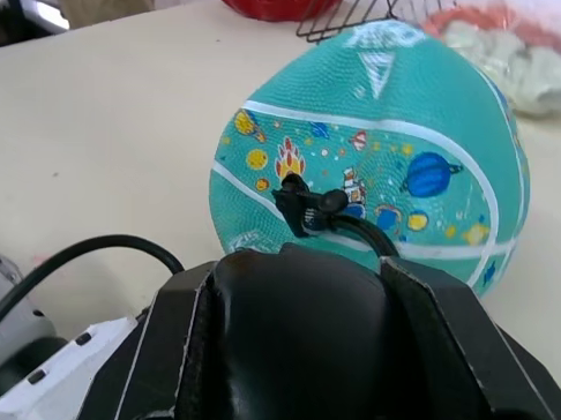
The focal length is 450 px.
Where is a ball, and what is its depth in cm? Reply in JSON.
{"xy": [381, 117], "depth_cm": 22.5}
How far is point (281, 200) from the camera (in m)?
0.23
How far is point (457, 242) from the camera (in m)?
0.20
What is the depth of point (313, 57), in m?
0.25
